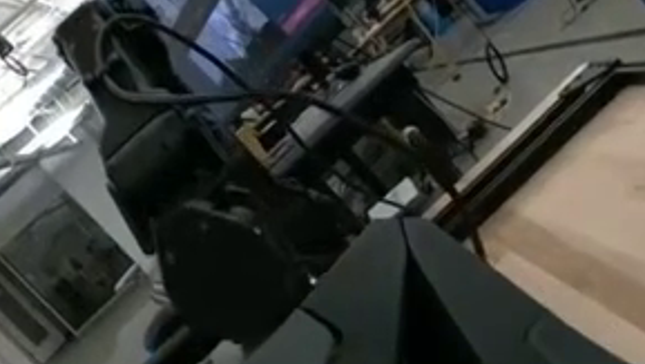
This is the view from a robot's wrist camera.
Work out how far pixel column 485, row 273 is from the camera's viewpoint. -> 8.5 cm
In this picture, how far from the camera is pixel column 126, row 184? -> 45.0 cm
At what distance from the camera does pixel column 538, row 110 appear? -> 87.3 cm
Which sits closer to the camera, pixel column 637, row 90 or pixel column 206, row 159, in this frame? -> pixel column 206, row 159
